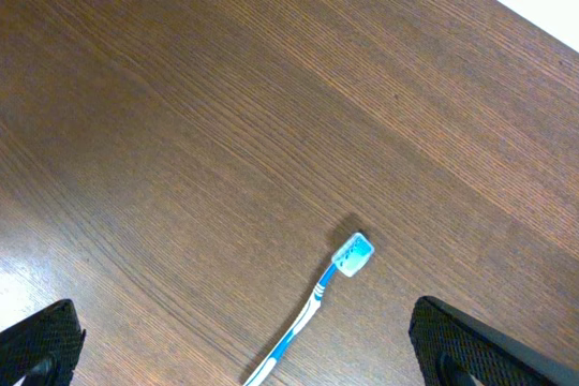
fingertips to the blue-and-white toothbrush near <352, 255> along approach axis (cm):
19
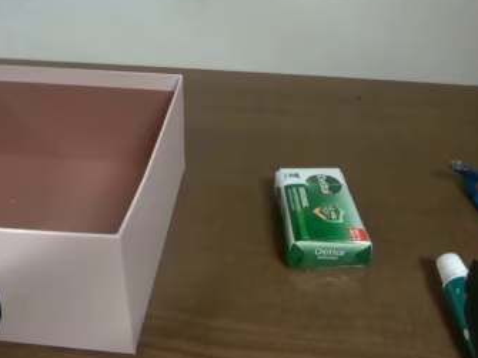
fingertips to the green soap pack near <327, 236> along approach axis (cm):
18
